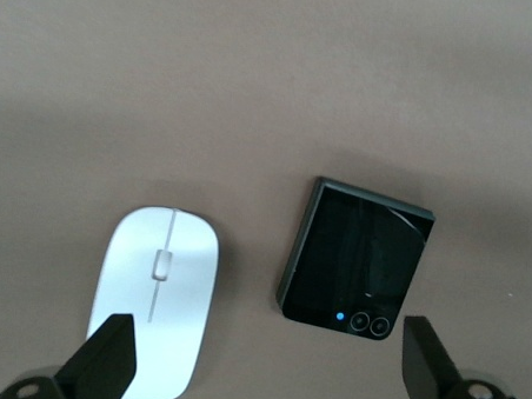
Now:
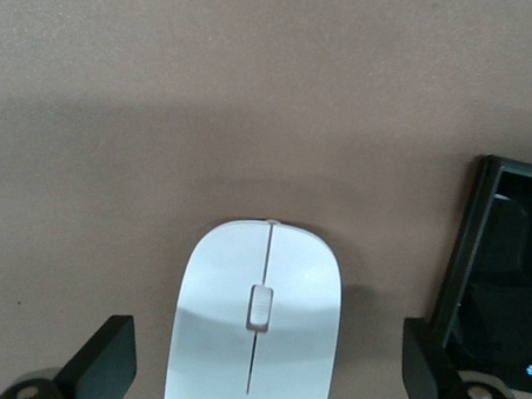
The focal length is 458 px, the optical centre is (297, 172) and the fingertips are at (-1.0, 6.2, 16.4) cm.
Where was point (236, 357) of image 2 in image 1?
[143, 297]
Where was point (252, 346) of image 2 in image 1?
[155, 290]
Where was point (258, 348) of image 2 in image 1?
[159, 291]
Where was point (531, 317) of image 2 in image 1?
[340, 281]
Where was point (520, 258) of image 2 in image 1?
[335, 243]
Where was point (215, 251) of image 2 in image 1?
[134, 227]
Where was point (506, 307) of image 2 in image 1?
[325, 274]
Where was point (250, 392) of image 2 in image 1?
[151, 321]
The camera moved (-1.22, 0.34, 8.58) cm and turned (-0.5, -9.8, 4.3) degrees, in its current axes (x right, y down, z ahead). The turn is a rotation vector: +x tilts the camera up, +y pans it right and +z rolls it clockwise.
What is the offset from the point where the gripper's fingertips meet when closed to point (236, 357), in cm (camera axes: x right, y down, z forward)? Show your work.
In image 1: (143, 297)
Lens distortion: small
Corrected for the turn = (143, 297) rotated by (0.5, 9.8, -4.3) degrees = (235, 296)
Shift in y = 296 - 357 = -61 px
Pixels from centre = 296 - 172 = 124 px
Depth = (focal length × move down - pixels from centre × move ahead) / shift = (458 × 0.34 - 124 × 8.58) / (-61) = (155.72 - 1063.92) / (-61) = -908.2 / (-61) = 14.9 cm
Right of the camera = (x - centre x) × depth / focal length = (236 - 297) × 14.9 / 458 = -2.0 cm
Down from the camera = (y - centre y) × depth / focal length = (357 - 172) × 14.9 / 458 = 6.0 cm
From the fingertips = (right, down, depth) - fingertips = (-2.0, 6.0, 14.9) - (-1.0, 6.2, 16.4) = (-1.0, -0.2, -1.5) cm
Between the fingers? yes
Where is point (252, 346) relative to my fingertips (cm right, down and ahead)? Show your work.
In image 1: (155, 290)
Lens distortion: small
Corrected for the turn = (155, 290) rotated by (0.5, 9.8, -4.3) degrees = (246, 289)
Shift in y = 289 - 346 = -57 px
Pixels from centre = 289 - 172 = 117 px
Depth = (focal length × move down - pixels from centre × move ahead) / shift = (458 × 0.34 - 117 × 8.58) / (-57) = (155.72 - 1003.86) / (-57) = -848.14 / (-57) = 14.9 cm
Right of the camera = (x - centre x) × depth / focal length = (252 - 297) × 14.9 / 458 = -1.5 cm
Down from the camera = (y - centre y) × depth / focal length = (346 - 172) × 14.9 / 458 = 5.7 cm
From the fingertips = (right, down, depth) - fingertips = (-1.5, 5.7, 14.9) - (-1.0, 6.2, 16.4) = (-0.5, -0.5, -1.5) cm
Between the fingers? yes
